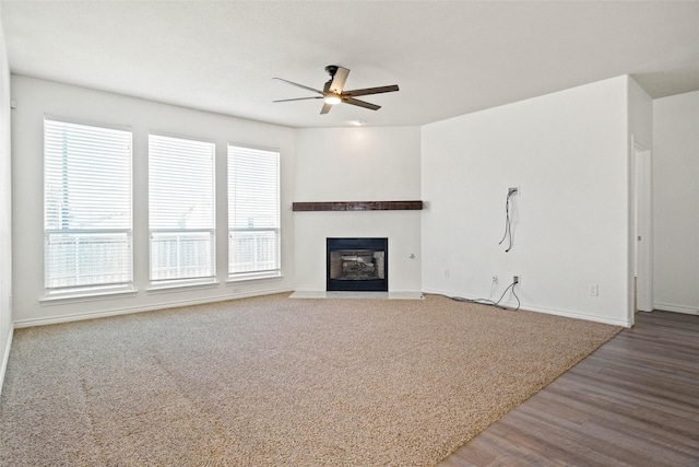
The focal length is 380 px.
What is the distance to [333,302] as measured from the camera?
17.3ft

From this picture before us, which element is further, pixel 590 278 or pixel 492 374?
pixel 590 278

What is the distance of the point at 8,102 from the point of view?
3.49 m

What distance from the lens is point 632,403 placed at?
2309mm

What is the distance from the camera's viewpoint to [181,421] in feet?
6.82

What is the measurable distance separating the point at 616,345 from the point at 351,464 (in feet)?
9.74

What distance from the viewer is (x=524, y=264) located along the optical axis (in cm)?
487

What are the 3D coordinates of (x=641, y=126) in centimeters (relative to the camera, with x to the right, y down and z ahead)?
(342, -125, 442)

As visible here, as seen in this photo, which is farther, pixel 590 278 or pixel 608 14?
pixel 590 278

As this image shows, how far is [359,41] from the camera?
3.16m

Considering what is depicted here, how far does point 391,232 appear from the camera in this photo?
20.1 ft

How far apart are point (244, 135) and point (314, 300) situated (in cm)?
266

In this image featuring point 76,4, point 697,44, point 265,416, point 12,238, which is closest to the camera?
point 265,416

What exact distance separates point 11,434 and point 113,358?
1159 mm

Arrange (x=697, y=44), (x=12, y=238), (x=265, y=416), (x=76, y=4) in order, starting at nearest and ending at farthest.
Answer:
(x=265, y=416) → (x=76, y=4) → (x=697, y=44) → (x=12, y=238)

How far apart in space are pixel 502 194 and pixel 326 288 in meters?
3.03

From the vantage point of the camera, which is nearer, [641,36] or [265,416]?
[265,416]

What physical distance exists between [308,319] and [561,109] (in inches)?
152

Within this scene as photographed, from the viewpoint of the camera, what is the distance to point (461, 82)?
4.18 meters

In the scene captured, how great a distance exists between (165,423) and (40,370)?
1515mm

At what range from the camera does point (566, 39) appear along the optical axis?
317 cm

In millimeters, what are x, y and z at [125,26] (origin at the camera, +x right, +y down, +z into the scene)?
(-1757, -1616, 2955)

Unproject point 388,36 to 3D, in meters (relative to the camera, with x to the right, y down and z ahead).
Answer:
(0.32, -1.61, 3.10)
